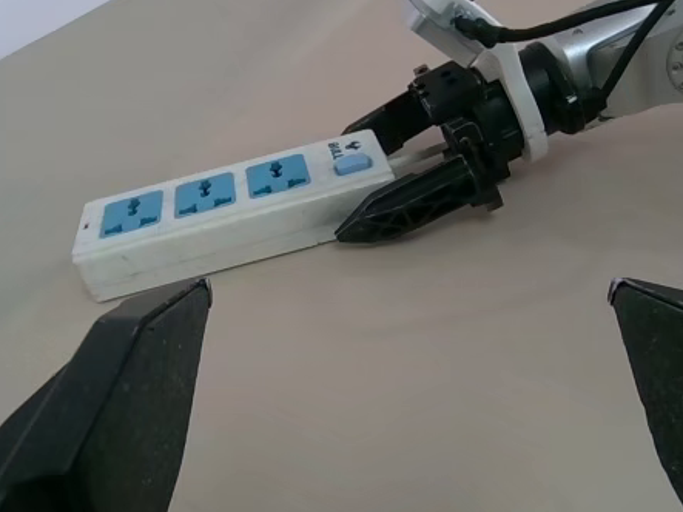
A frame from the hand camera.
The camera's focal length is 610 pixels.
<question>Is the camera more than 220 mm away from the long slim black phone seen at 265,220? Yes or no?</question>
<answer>I don't see any long slim black phone in this image.</answer>
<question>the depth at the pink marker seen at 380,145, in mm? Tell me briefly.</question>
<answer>The camera can't see the pink marker from here.</answer>
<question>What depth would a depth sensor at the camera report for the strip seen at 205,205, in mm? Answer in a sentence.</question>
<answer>The picture puts the strip seen at 205,205 at a depth of 335 mm.</answer>
